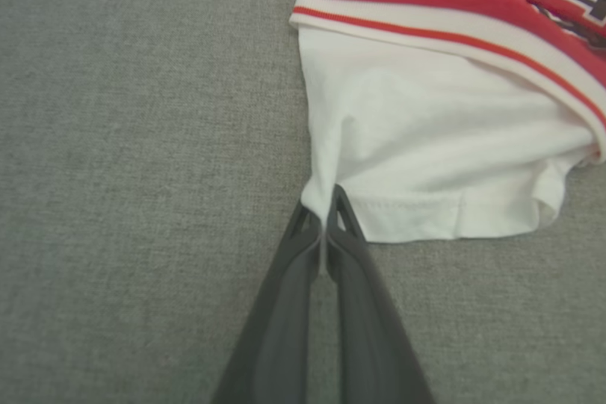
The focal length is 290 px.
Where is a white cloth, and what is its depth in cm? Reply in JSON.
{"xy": [449, 146], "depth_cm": 10.4}
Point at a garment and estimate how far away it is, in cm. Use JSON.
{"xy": [491, 76], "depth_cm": 11.2}
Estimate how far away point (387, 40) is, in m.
0.126
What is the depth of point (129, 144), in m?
0.112
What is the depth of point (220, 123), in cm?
11.8
